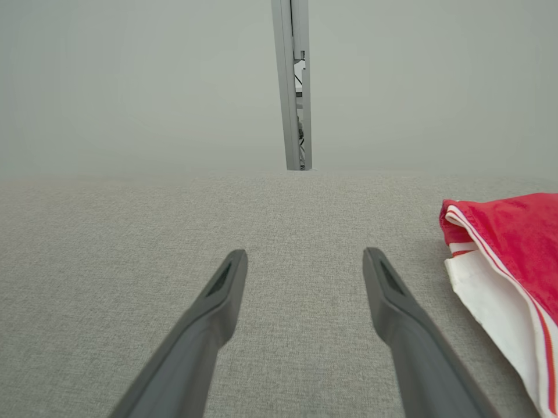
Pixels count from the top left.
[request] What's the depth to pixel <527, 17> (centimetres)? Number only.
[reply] 51.1
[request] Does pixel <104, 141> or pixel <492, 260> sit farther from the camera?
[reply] pixel <104, 141>
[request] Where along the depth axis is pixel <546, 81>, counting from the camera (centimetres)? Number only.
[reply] 55.3
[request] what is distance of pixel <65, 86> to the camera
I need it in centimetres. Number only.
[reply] 72.0
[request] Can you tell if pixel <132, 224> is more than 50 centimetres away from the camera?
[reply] no
